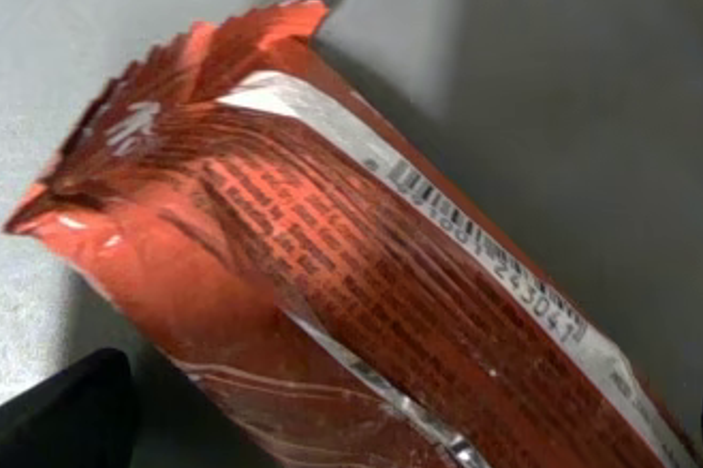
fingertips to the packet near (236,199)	left by 1.9cm, then up by 3.4cm, then back by 0.5cm
